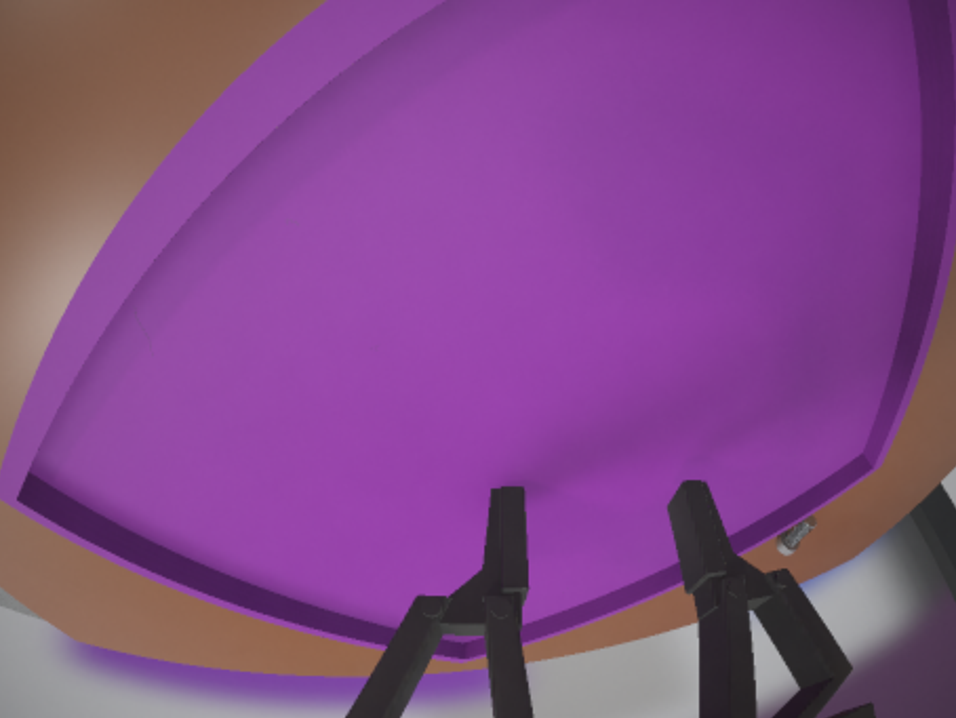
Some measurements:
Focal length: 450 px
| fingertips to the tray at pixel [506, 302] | 69 millimetres. |
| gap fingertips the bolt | 193 millimetres. |
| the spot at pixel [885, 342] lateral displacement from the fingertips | 102 millimetres to the right. |
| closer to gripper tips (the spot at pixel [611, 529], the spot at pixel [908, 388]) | The spot at pixel [611, 529]. |
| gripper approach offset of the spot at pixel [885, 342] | 26 millimetres. |
